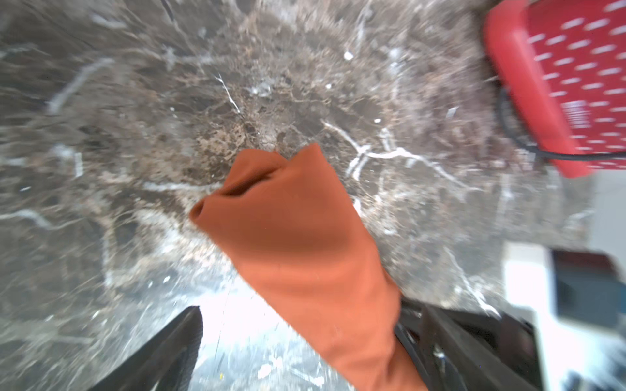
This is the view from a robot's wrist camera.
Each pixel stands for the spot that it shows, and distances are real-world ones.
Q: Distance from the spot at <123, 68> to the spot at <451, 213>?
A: 0.312 metres
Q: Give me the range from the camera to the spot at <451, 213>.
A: 0.251 metres
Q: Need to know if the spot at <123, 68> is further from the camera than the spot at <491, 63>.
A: no
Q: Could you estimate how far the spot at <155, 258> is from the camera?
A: 0.142 metres
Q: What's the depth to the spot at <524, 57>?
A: 0.224 metres
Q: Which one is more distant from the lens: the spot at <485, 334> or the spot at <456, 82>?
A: the spot at <456, 82>
